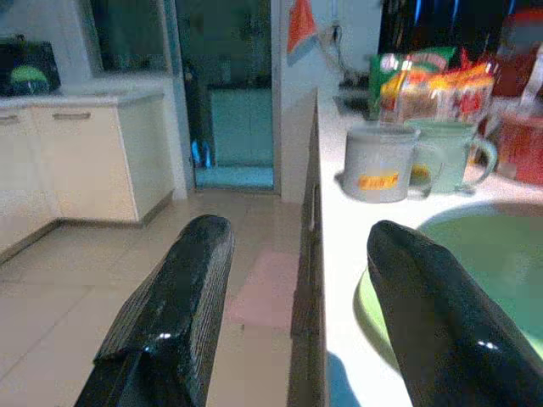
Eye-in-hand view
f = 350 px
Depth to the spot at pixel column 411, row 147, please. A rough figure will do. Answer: The spot at pixel column 411, row 147 is at a depth of 38 cm.
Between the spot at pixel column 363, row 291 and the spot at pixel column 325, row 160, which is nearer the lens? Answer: When the spot at pixel column 325, row 160 and the spot at pixel column 363, row 291 are compared by distance to the camera, the closer is the spot at pixel column 363, row 291.
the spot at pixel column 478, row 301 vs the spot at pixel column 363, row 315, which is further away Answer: From the camera's viewpoint, the farther of the spot at pixel column 478, row 301 and the spot at pixel column 363, row 315 is the spot at pixel column 363, row 315.
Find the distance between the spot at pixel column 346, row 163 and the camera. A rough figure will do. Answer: In camera coordinates, the spot at pixel column 346, row 163 has a depth of 42 cm.
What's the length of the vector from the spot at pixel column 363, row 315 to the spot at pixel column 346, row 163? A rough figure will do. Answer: The vector from the spot at pixel column 363, row 315 to the spot at pixel column 346, row 163 has a length of 23 cm.
